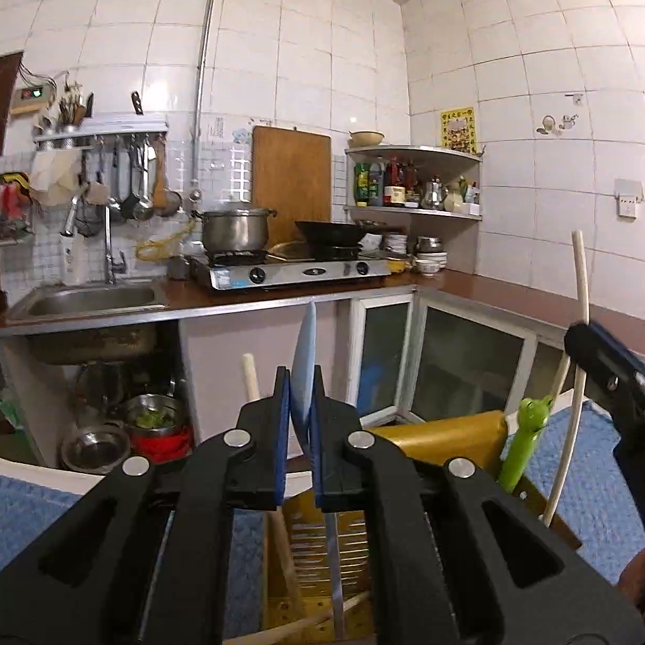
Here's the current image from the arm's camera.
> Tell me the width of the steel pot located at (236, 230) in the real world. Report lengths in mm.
162 millimetres.
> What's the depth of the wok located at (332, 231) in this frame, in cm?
125.8 centimetres.
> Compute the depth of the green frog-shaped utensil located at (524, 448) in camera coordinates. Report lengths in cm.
12.3 centimetres.
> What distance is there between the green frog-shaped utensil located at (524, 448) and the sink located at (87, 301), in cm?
114.0 centimetres.
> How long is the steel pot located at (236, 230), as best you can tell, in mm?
237 millimetres.
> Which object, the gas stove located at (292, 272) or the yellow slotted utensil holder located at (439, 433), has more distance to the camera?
The gas stove.
